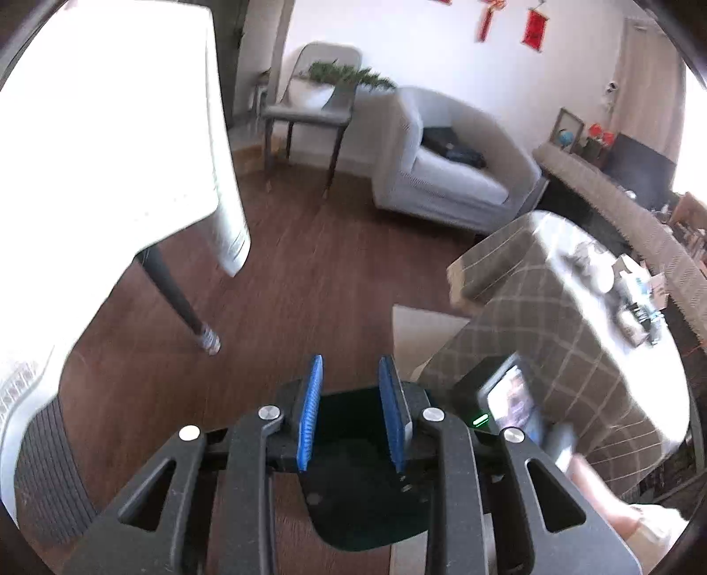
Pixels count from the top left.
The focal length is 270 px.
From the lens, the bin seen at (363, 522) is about 40.5 cm away.
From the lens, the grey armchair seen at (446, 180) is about 101.0 cm away.
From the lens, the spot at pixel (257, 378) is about 62.6 cm away.
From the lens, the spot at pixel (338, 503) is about 43.3 cm away.
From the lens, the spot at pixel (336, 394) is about 35.2 cm away.
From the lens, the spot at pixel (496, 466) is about 6.2 cm away.
